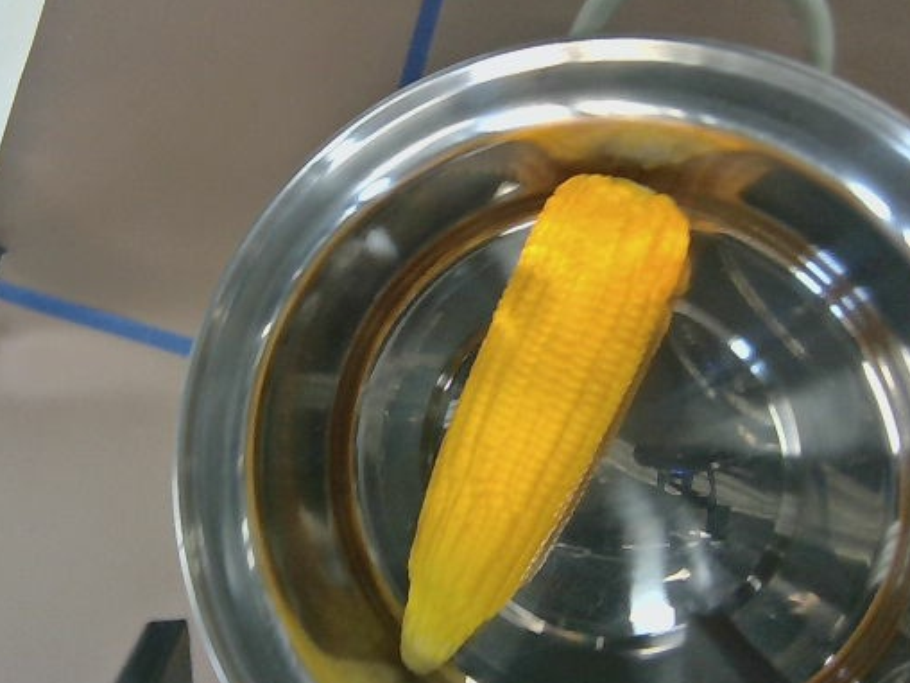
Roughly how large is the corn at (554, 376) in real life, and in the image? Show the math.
Actual span ≈ 17.6 cm
Edge pixels: (421, 672), (640, 187)
Span in the image = √((640 − 421)² + (672 − 187)²) = 532 px
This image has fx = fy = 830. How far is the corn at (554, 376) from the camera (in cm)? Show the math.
Depth = focal length × actual span ÷ span in the image = 830 × 17.6 ÷ 532 = 27.5 cm
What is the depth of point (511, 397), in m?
0.262
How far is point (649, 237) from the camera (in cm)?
25.6
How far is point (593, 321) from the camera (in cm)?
25.6
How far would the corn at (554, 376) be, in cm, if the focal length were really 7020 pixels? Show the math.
Depth = focal length × actual span ÷ span in the image = 7020 × 17.6 ÷ 532 = 232.2 cm
